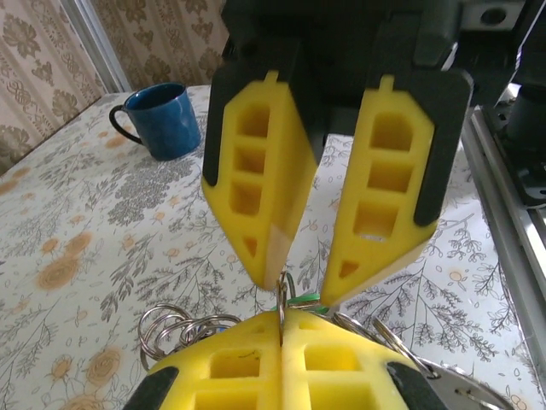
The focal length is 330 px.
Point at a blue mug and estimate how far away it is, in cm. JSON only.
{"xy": [159, 110], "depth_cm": 43.2}
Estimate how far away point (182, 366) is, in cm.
6.4
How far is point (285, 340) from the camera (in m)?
0.073
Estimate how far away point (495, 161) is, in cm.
36.8
